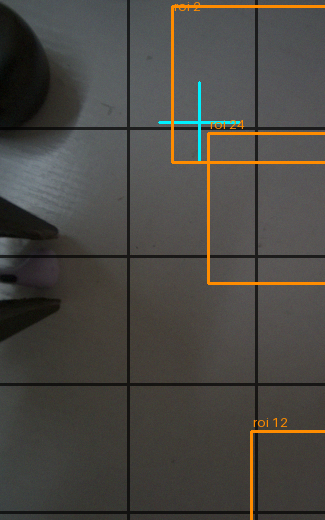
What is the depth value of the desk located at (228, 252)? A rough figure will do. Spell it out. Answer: Nine centimetres.
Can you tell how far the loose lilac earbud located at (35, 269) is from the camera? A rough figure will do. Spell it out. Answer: Nine centimetres.
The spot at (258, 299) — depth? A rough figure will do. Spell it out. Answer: Nine centimetres.
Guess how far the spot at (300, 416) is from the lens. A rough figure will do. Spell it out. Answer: Nine centimetres.
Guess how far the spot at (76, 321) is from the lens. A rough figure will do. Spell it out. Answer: Ten centimetres.
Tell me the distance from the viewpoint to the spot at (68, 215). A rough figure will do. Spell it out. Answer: Ten centimetres.
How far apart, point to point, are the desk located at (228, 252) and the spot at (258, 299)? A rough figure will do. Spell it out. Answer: Two centimetres.
